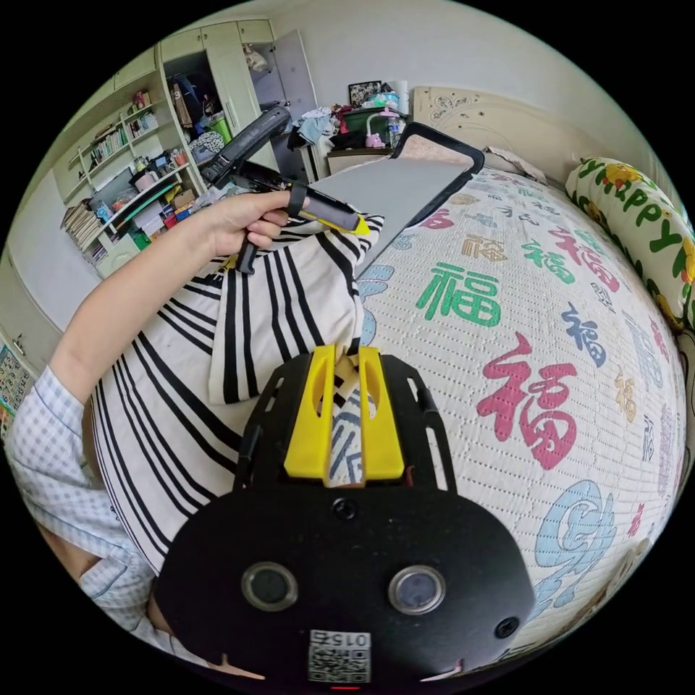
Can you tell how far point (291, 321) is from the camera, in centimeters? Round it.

I'd say 20 centimeters.

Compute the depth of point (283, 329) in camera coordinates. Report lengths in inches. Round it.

I'd say 8 inches.

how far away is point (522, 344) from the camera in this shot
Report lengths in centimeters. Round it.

16 centimeters from the camera.

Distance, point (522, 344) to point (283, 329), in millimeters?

It's about 238 millimeters.

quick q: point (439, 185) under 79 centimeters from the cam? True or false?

True

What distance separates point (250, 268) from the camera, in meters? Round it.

0.24 meters from the camera.

